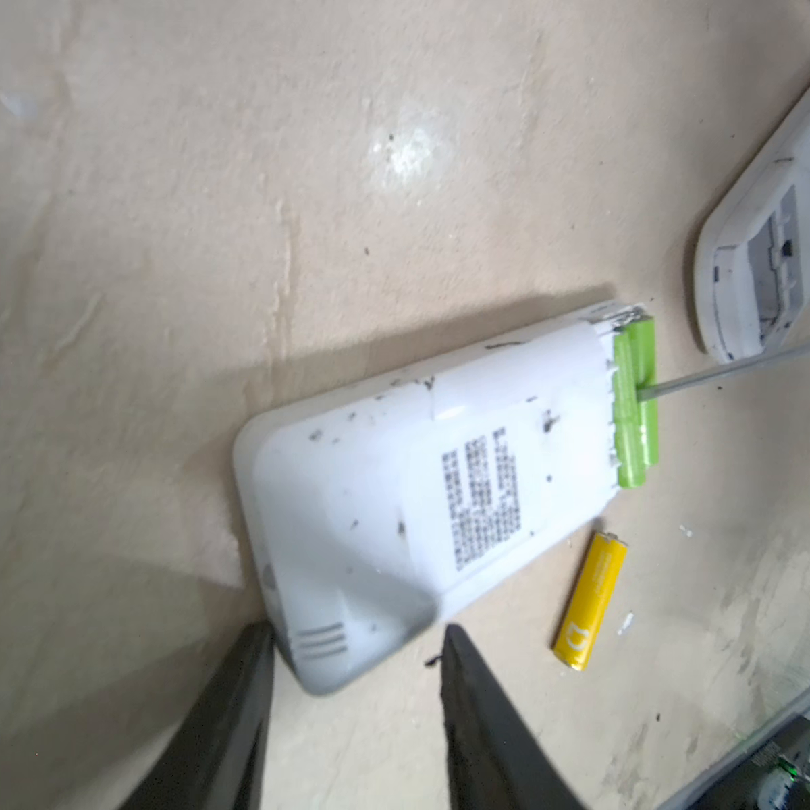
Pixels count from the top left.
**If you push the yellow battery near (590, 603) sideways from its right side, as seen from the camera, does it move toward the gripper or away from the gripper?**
Toward the gripper.

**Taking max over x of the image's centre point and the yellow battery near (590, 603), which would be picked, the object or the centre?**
The object.

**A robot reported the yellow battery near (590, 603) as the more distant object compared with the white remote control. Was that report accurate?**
Yes.

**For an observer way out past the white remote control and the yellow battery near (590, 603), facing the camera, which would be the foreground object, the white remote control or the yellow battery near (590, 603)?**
The yellow battery.

